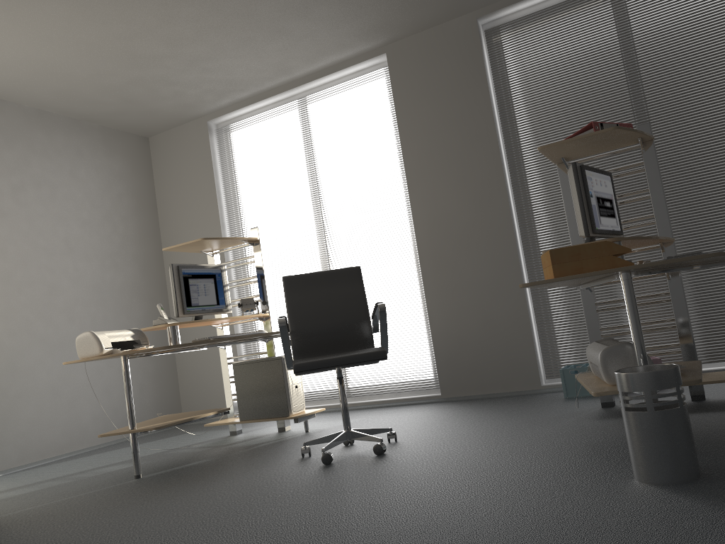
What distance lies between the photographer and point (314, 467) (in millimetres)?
3180

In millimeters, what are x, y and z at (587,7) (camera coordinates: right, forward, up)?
(1644, 4591, 1934)

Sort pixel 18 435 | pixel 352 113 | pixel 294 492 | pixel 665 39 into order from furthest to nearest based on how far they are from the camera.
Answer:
pixel 352 113
pixel 18 435
pixel 665 39
pixel 294 492

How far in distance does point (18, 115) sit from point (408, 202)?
339 centimetres

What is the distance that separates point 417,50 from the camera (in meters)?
5.15

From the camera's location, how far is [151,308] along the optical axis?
6212 millimetres

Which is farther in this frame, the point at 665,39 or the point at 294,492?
the point at 665,39

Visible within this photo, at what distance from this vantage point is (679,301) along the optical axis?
11.3 ft

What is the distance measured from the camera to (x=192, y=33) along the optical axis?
4620mm

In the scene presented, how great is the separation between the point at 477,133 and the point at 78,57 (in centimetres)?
309

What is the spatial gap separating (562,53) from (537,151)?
740mm

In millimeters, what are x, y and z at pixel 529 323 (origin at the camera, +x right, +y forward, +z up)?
(1246, 4693, -384)

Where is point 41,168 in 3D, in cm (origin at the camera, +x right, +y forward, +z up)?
(-277, 541, 89)

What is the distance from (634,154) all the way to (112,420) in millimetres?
4806

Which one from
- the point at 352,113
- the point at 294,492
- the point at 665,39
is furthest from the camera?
the point at 352,113

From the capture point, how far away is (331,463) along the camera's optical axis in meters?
3.22

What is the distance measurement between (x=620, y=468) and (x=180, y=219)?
508 centimetres

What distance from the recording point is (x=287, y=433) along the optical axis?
4.58 meters

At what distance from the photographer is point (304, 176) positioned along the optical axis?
5880 mm

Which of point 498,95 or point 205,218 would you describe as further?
point 205,218

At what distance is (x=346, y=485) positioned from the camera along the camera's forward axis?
8.86ft

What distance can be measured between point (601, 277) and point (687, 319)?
112cm

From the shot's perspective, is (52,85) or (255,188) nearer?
(52,85)
